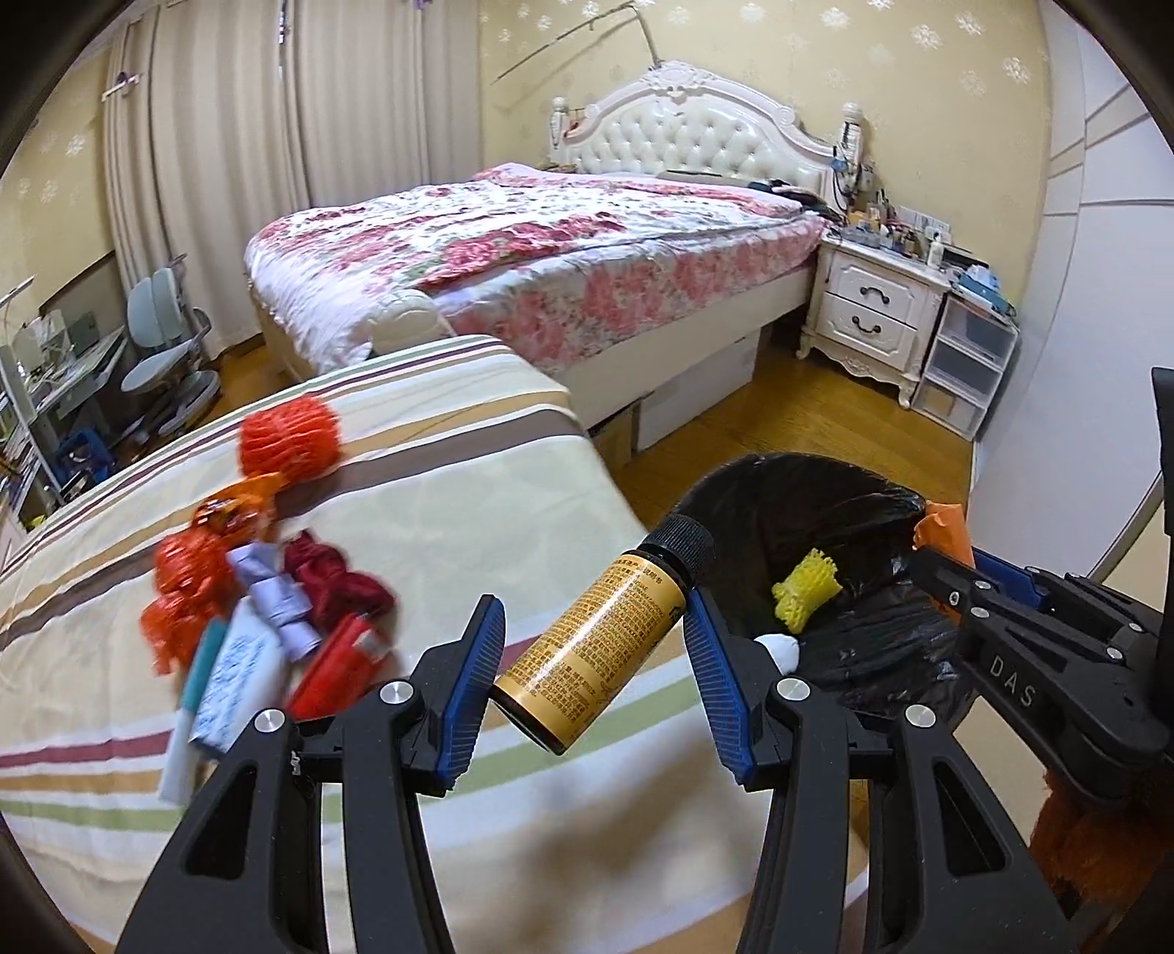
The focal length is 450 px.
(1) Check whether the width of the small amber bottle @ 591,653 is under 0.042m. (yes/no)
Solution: Yes
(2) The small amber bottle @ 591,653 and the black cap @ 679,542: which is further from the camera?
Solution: black cap
